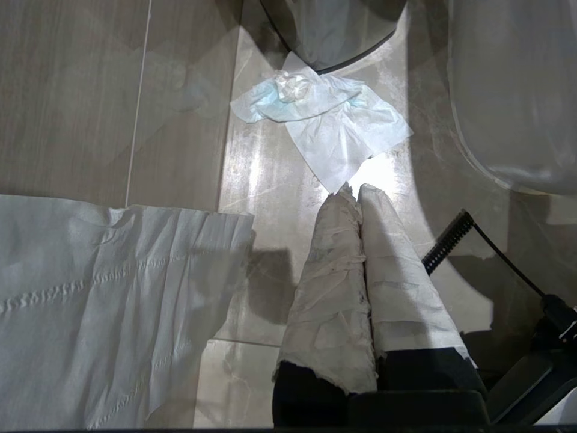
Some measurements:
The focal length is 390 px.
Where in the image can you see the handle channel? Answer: No handle channel in view, so I can't say.
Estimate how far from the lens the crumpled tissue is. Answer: 60.7 centimetres
